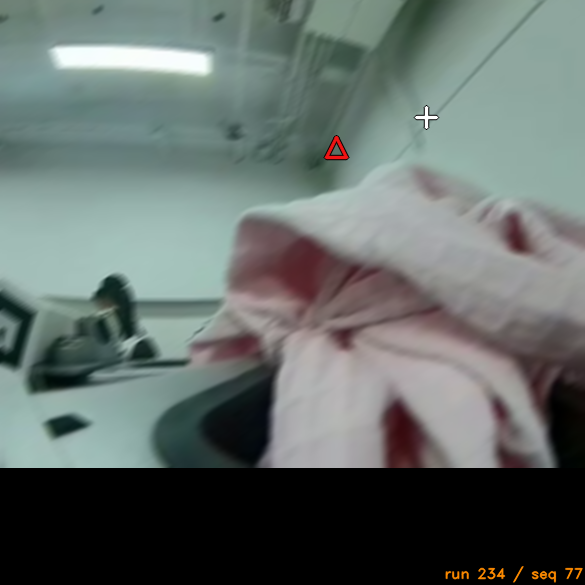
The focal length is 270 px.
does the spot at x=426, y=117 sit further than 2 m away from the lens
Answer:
Nope.
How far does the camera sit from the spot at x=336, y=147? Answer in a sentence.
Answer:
Measured from the camera, the spot at x=336, y=147 is 2.95 m away.
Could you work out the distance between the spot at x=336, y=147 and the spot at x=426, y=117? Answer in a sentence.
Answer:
distance from the spot at x=336, y=147 to the spot at x=426, y=117 is roughly 1.62 m
